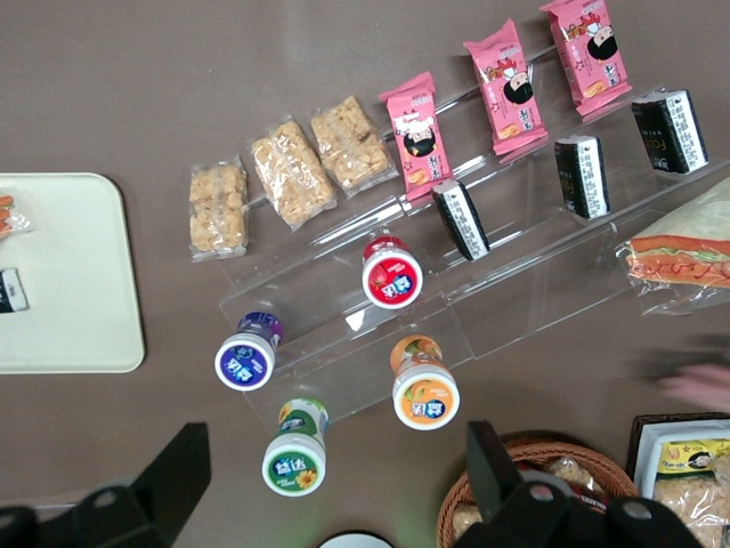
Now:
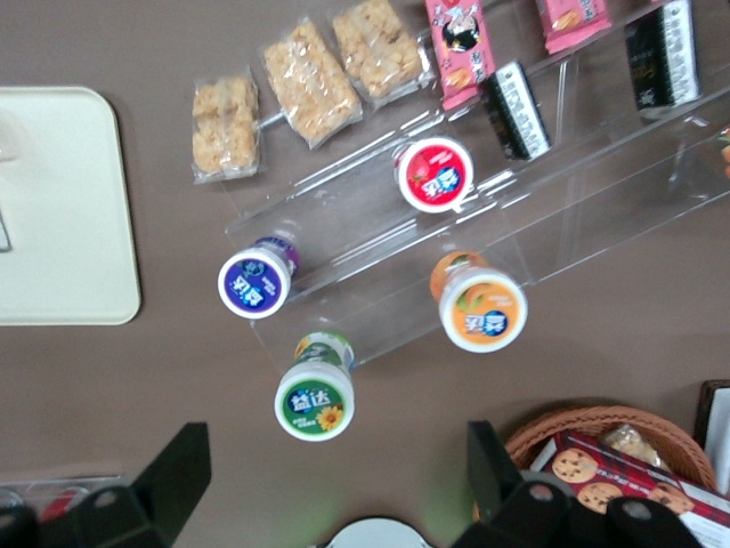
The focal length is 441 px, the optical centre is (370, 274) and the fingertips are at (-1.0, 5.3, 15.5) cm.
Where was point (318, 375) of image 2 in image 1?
[296, 447]
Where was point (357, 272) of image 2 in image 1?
[330, 350]
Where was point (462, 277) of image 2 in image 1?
[408, 375]
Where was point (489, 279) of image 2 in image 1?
[430, 376]
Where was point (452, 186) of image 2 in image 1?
[406, 289]
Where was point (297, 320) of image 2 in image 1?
[280, 387]
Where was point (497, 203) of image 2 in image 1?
[445, 297]
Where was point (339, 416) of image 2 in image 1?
[313, 477]
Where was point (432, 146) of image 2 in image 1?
[389, 258]
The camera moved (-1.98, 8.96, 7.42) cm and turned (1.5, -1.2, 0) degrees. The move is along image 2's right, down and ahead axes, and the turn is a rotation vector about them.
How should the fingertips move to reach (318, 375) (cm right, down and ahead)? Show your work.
Same point in image 1: (296, 447)
Lens distortion: small
Corrected for the turn = (296, 447) rotated by (-1.5, 1.2, 0) degrees = (305, 460)
Shift in y = 460 − 375 = 85 px
Pixels from centre = 460 − 274 = 186 px
Depth = (focal length × move down − pixels from centre × move ahead) ÷ shift = (441 × 8.96 − 186 × 7.42) ÷ 85 = (3951.36 − 1380.12) ÷ 85 = 2571.24 ÷ 85 = 30.2 cm
Right of the camera = (x − centre x) × depth ÷ focal length = (318 − 370) × 30.2 ÷ 441 = -3.6 cm
Down from the camera = (y − centre y) × depth ÷ focal length = (375 − 274) × 30.2 ÷ 441 = 6.9 cm
From the fingertips = (right, down, depth) − fingertips = (-3.6, 6.9, 30.2) − (-1.0, 5.3, 15.5) = (-2.6, 1.6, 14.7) cm
Would closing now pinch that exact spot? no
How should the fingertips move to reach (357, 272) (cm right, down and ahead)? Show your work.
Same point in image 1: (330, 350)
Lens distortion: small
Corrected for the turn = (330, 350) rotated by (-1.5, 1.2, 0) degrees = (339, 362)
Shift in y = 362 − 272 = 90 px
Pixels from centre = 362 − 274 = 88 px
Depth = (focal length × move down − pixels from centre × move ahead) ÷ shift = (441 × 8.96 − 88 × 7.42) ÷ 90 = (3951.36 − 652.96) ÷ 90 = 3298.4 ÷ 90 = 36.6 cm
Right of the camera = (x − centre x) × depth ÷ focal length = (357 − 370) × 36.6 ÷ 441 = -1.1 cm
Down from the camera = (y − centre y) × depth ÷ focal length = (272 − 274) × 36.6 ÷ 441 = -0.2 cm
From the fingertips = (right, down, depth) − fingertips = (-1.1, -0.2, 36.6) − (-1.0, 5.3, 15.5) = (-0.1, -5.5, 21.1) cm
Would closing now pinch that exact spot? no
